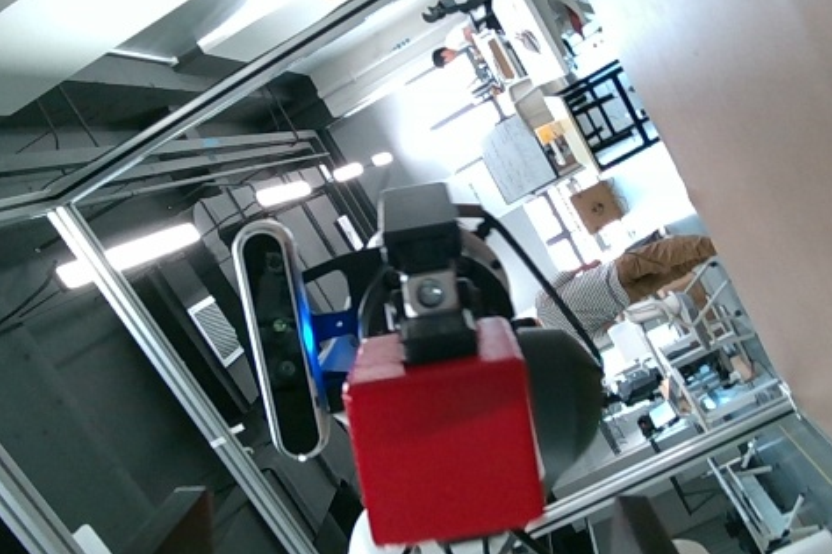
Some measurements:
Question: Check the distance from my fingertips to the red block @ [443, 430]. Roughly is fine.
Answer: 0.04 meters.

